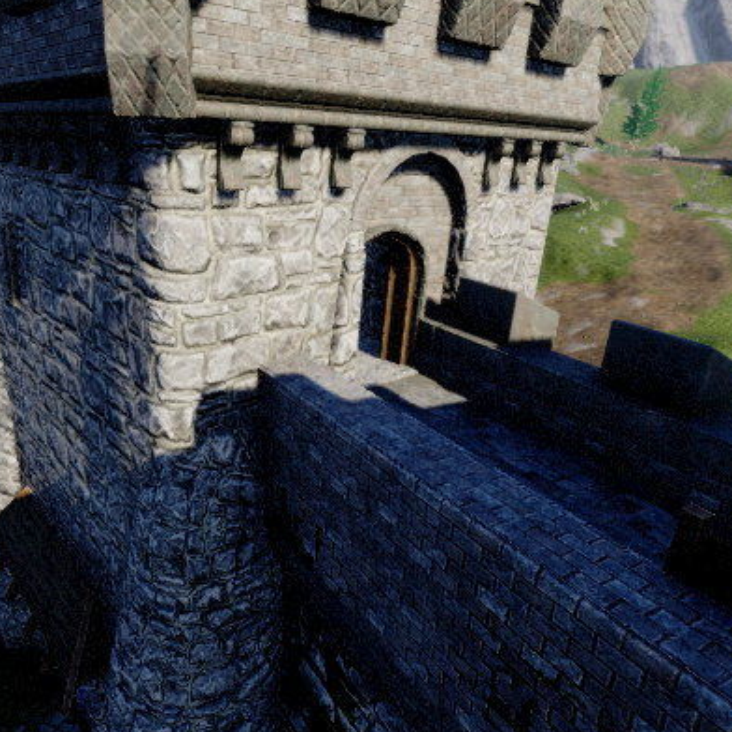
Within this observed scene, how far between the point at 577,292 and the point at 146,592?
4068cm

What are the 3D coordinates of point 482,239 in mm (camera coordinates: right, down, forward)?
(2246, -2536, 12335)

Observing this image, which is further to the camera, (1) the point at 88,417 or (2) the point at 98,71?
(1) the point at 88,417

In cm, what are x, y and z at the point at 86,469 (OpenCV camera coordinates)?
(-531, 197, 1076)

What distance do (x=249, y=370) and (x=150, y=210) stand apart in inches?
109

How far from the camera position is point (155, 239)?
24.1ft

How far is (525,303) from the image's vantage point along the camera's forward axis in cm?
1056

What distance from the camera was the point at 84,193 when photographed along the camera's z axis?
8491 millimetres

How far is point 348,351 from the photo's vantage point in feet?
33.0

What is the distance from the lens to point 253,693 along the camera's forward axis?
10.0 metres

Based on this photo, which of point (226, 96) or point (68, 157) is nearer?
point (226, 96)

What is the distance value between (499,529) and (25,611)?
1538 centimetres

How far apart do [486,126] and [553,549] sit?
776cm

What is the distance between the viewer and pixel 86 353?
31.7ft

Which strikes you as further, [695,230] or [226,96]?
[695,230]

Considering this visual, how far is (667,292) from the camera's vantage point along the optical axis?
42.6 meters

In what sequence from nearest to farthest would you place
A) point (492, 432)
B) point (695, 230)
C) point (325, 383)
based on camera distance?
1. point (325, 383)
2. point (492, 432)
3. point (695, 230)

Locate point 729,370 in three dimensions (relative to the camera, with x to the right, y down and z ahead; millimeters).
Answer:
(4687, 44, 8647)

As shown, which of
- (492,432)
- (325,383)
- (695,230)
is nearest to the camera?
(325,383)

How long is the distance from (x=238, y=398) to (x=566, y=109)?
8.65 meters

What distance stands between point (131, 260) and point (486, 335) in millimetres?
6262

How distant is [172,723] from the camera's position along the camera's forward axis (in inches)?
360

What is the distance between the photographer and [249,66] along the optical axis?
676 centimetres
